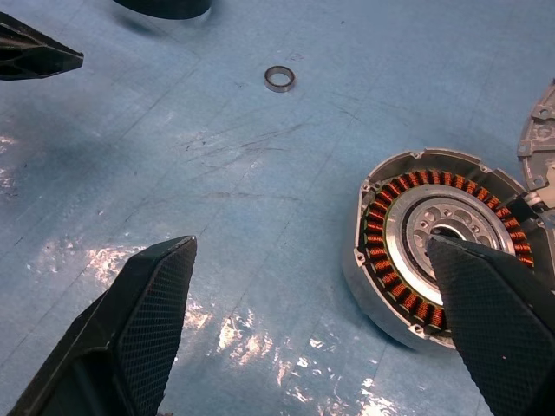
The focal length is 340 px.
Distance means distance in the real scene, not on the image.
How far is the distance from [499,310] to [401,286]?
82 mm

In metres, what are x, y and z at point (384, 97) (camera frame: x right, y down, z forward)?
(0.079, -0.078, 0.239)

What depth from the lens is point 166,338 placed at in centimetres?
7.9

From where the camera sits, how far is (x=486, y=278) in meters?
0.074

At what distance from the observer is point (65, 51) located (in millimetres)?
152

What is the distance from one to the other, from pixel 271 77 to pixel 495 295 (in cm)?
20.5

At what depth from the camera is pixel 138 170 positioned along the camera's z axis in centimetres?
19.7

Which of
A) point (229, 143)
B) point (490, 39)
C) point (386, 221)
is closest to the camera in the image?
point (386, 221)

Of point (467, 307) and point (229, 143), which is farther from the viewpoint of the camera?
point (229, 143)

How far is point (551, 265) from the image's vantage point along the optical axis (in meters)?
0.155

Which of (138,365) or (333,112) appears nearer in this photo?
(138,365)

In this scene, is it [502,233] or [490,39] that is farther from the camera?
[490,39]

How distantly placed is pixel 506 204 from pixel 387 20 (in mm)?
186

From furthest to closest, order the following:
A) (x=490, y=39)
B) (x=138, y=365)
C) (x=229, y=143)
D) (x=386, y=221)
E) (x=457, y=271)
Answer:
(x=490, y=39)
(x=229, y=143)
(x=386, y=221)
(x=457, y=271)
(x=138, y=365)

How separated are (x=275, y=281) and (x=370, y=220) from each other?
0.057 meters

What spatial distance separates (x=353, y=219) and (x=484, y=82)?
18.3 centimetres

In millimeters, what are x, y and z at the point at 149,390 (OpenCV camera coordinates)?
(-25, 37, 70)

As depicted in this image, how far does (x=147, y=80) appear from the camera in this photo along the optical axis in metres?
0.227

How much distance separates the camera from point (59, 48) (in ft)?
0.491

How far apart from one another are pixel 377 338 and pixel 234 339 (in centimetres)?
7.0

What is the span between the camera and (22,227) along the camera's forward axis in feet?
0.580

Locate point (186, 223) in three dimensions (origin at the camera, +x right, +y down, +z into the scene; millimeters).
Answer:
(-46, 8, 186)

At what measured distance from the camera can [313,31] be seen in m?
0.264
